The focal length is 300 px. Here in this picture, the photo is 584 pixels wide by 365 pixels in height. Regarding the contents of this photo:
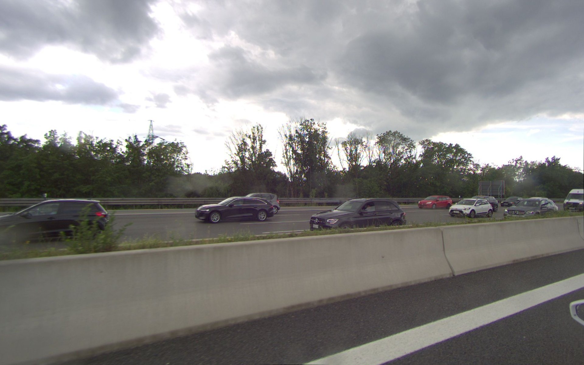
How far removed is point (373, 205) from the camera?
13.4 metres

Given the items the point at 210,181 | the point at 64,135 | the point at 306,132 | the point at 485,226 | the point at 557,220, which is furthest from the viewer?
the point at 306,132

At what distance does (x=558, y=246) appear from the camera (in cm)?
743

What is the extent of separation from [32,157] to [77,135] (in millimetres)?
9066

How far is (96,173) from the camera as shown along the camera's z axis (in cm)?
5776

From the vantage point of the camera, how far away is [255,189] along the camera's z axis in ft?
217

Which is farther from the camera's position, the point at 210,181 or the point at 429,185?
the point at 429,185

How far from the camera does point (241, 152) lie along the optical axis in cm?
7168

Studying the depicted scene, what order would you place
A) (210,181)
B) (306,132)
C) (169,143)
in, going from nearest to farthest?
(210,181) → (169,143) → (306,132)

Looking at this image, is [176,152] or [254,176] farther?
[254,176]

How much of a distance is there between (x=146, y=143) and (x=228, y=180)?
17.4 m

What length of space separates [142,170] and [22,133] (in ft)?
60.9

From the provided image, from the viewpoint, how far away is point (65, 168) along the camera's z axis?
4614 cm

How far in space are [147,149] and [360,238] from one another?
6022 centimetres

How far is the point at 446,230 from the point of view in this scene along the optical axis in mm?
5487

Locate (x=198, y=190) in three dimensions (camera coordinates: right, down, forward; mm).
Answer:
(-22317, 1306, 69694)

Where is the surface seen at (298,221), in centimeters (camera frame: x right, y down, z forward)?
(25, 203, 1717)

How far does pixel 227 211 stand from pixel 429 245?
13811mm

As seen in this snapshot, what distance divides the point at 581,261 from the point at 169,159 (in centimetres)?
5850

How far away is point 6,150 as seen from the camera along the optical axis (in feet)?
144

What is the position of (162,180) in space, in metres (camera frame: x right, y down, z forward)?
(-29.32, -0.96, 66.50)

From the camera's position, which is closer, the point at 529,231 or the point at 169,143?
the point at 529,231

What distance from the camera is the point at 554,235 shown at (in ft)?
25.0
